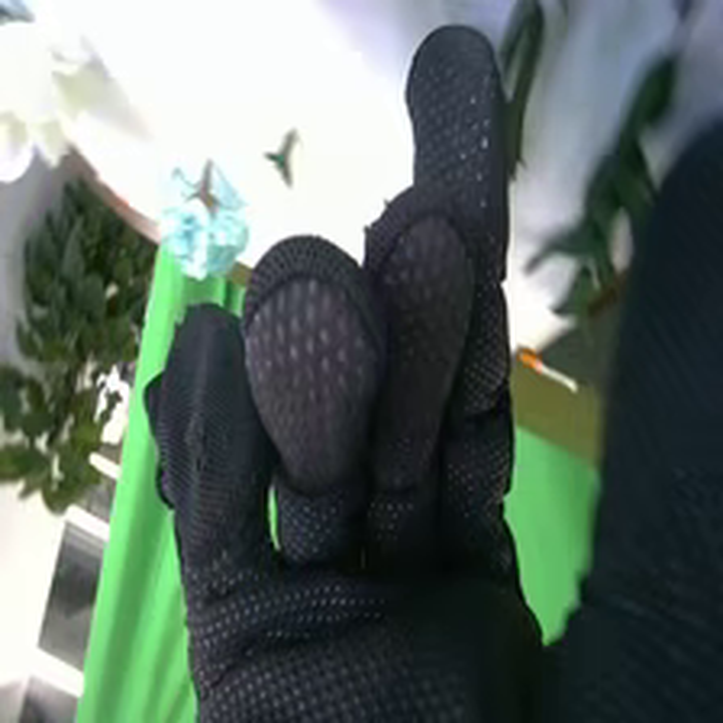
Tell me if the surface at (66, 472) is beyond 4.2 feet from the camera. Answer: yes
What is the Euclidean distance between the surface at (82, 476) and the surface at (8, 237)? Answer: 3.1 feet
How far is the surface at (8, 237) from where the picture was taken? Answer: 7.3 feet
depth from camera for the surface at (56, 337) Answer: 7.7 feet
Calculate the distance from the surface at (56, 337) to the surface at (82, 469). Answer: 1.8 feet
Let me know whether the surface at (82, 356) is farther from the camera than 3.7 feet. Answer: yes
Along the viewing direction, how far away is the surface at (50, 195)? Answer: 7.8 feet
